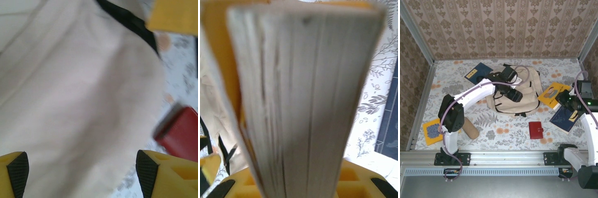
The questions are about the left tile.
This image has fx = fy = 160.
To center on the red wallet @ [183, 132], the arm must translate right.
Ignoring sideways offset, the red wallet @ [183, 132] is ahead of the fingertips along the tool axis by 122 millimeters.
